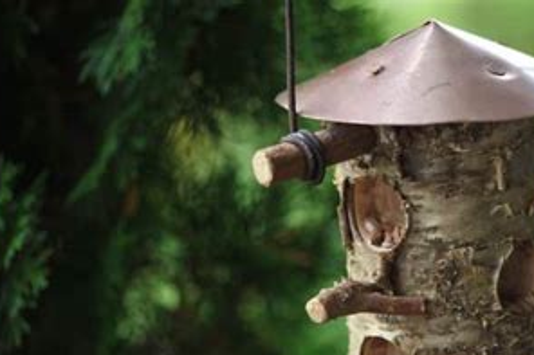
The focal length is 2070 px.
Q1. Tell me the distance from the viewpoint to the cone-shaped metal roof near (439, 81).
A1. 1048 mm

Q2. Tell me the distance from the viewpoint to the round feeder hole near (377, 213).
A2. 1112 mm

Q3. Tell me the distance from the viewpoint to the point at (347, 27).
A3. 1269 mm

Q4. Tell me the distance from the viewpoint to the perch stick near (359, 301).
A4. 1069 mm

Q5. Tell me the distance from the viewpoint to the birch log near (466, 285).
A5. 1085 mm

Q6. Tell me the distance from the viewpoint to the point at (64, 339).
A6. 1254 mm

